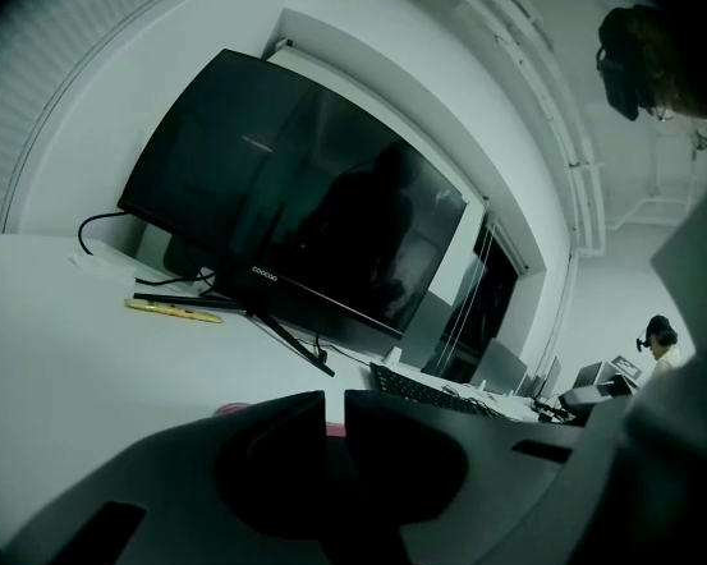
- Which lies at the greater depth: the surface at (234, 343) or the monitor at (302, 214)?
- the monitor at (302, 214)
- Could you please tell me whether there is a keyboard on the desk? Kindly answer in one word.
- Yes
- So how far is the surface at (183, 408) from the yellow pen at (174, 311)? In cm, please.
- 17.5 cm
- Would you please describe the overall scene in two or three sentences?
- A white desk runs along a wall with windows, and a large dark screen stands on it with a yellow pen-like object and a black keyboard nearby. A person wearing dark headgear is visible in the background on the right. The dark jaws of a gripper fill the lower part of the view.
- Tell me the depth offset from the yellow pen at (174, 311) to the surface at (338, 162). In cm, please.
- 10.0 cm
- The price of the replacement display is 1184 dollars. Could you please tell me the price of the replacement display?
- 1184 dollars
